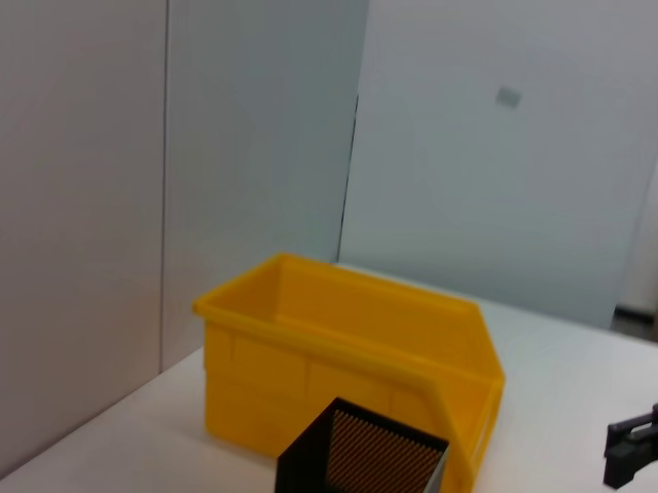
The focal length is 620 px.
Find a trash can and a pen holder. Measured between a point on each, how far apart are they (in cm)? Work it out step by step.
Trash can: at (339, 359), depth ≈ 42.0 cm
Pen holder: at (360, 462), depth ≈ 38.2 cm
Offset in the image plane ≈ 5.6 cm
Depth offset = 42.0 - 38.2 = 3.8 cm
Total distance = √(offset in the image plane² + depth offset²) = √(5.6² + 3.8²) = 6.8 cm
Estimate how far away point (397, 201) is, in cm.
90.0
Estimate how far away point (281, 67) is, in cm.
65.8
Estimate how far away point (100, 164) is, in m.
0.46
